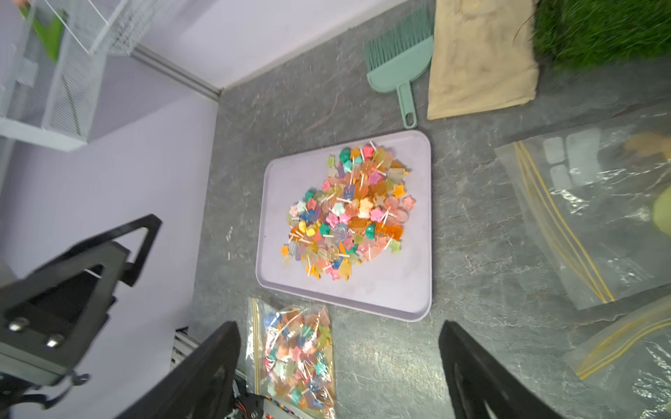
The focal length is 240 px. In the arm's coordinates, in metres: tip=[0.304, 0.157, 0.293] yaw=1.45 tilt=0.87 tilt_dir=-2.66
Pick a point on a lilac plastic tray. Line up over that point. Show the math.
Lilac plastic tray: pixel (388, 287)
Where the gripper would land: (452, 283)
Gap right in the picture: about -0.092 m
Gap up in the picture: about -0.009 m
Picture right, in the arm's axes = (cos(yaw), sin(yaw)) = (cos(1.45), sin(1.45)) = (0.121, 0.993)
Picture up, in the arm's axes = (-sin(yaw), cos(yaw)) = (-0.993, 0.121)
Move = gap right * picture right + gap up * picture up = -0.092 * (0.121, 0.993) + (-0.009) * (-0.993, 0.121) = (-0.002, -0.092) m
New position = tip + move = (0.304, 0.157) + (-0.002, -0.092) = (0.302, 0.065) m
Length of the move = sqrt((-0.002)^2 + (-0.092)^2) = 0.092 m
Lined up already (within 0.02 m)? 0.092 >= 0.02, so no
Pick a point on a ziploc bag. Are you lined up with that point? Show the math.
Ziploc bag: pixel (590, 175)
Where the gripper would land: (452, 283)
Gap right in the picture: about 0.153 m
Gap up in the picture: about 0.117 m
Picture right, in the arm's axes = (cos(yaw), sin(yaw)) = (cos(1.45), sin(1.45)) = (0.121, 0.993)
Picture up, in the arm's axes = (-sin(yaw), cos(yaw)) = (-0.993, 0.121)
Move = gap right * picture right + gap up * picture up = 0.153 * (0.121, 0.993) + 0.117 * (-0.993, 0.121) = (-0.098, 0.166) m
New position = tip + move = (0.304, 0.157) + (-0.098, 0.166) = (0.206, 0.323) m
Length of the move = sqrt((-0.098)^2 + 0.166^2) = 0.193 m
Lined up (within 0.02 m)? 0.193 >= 0.02, so no
